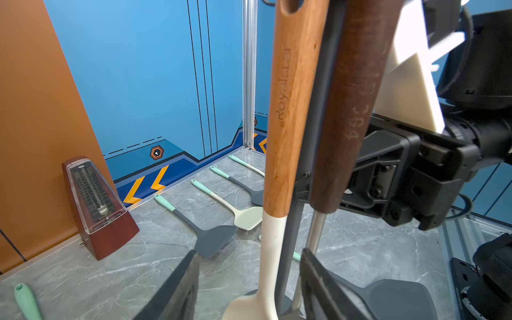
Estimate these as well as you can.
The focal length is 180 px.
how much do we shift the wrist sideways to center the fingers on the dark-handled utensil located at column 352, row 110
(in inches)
Right 1.6 in.
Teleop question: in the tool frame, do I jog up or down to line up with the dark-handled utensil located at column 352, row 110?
Up.
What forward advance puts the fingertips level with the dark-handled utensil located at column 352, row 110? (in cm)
~1.0 cm.
